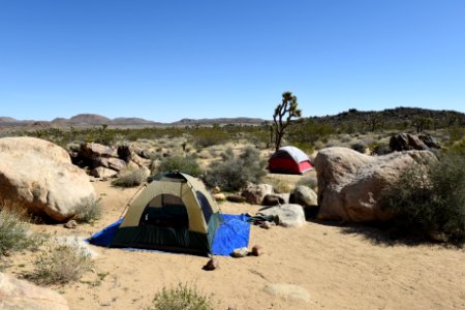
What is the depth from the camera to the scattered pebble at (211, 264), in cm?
658.2
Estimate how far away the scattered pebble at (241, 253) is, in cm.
735.2
